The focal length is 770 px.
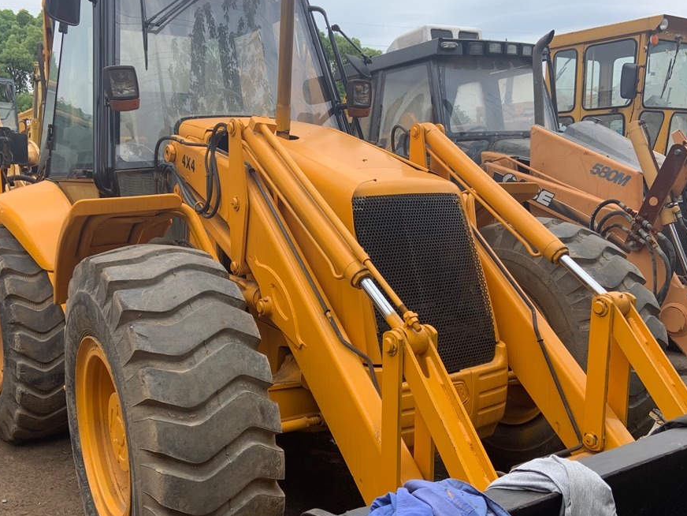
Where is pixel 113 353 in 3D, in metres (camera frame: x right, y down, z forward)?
(-0.83, 0.35, 2.74)

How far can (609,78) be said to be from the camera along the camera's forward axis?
10.2m

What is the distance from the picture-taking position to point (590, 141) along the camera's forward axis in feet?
24.8

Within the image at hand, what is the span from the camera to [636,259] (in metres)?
6.16

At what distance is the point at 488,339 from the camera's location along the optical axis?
3.23m

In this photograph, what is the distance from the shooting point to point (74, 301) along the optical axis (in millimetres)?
3144

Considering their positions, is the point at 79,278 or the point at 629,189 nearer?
the point at 79,278

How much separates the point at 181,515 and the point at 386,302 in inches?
38.6

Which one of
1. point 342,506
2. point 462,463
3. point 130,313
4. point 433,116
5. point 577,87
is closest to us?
point 462,463

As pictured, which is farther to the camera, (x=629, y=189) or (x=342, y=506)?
(x=629, y=189)

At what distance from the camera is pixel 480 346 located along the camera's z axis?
126 inches

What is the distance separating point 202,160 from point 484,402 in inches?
66.7

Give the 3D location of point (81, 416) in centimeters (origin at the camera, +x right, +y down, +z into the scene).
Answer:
(-116, 70, 337)

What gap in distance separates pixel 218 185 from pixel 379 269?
0.93 meters

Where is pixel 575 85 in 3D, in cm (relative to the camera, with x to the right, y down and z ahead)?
(315, -233, 1049)

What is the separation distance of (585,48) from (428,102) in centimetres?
335

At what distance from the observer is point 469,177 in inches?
147

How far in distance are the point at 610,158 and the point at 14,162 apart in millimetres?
5036

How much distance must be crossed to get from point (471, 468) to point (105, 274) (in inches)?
60.4

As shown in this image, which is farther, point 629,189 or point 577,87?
point 577,87

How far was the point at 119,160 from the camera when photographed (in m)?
3.99

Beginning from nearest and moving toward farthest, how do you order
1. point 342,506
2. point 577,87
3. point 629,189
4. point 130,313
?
1. point 130,313
2. point 342,506
3. point 629,189
4. point 577,87

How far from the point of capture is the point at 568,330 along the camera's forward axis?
362 centimetres
